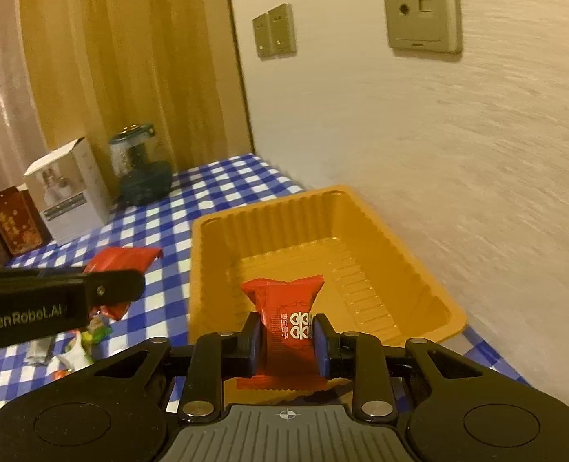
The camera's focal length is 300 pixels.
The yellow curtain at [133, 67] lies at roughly 56.7cm from the camera.
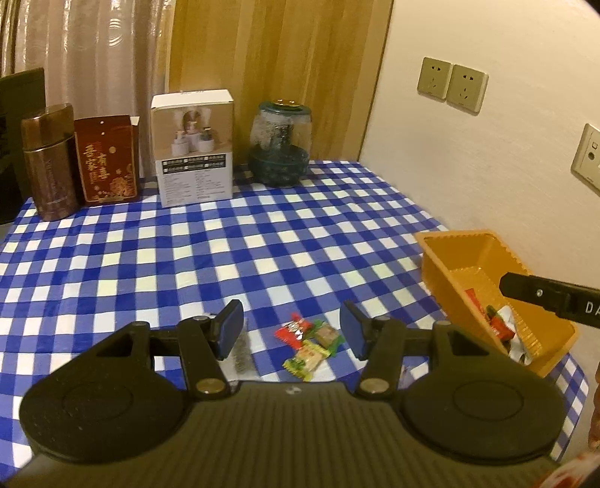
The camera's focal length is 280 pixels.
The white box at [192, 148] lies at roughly 42.1cm from the camera.
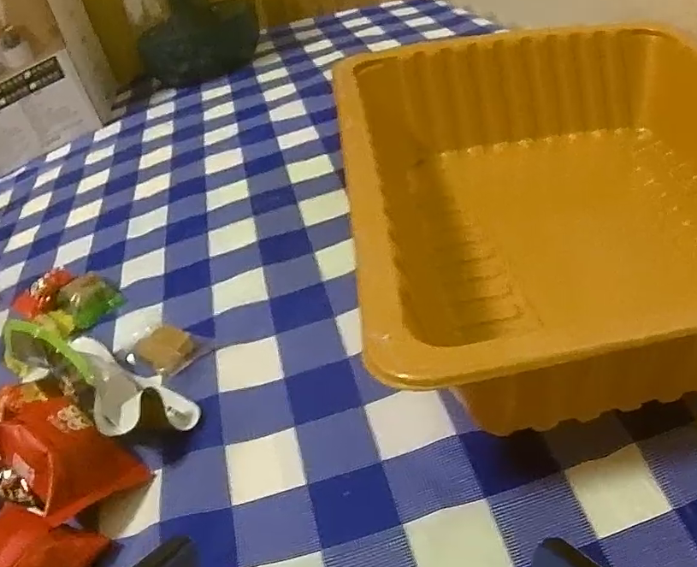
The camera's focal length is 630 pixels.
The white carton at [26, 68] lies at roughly 53.3cm from the camera.
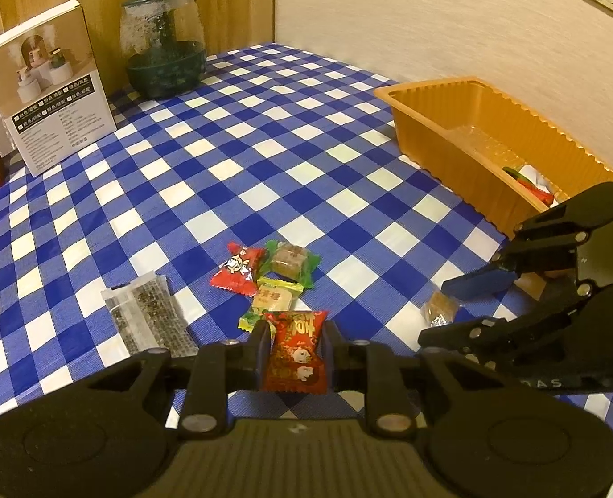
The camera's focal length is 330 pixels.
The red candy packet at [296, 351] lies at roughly 14.2cm from the camera.
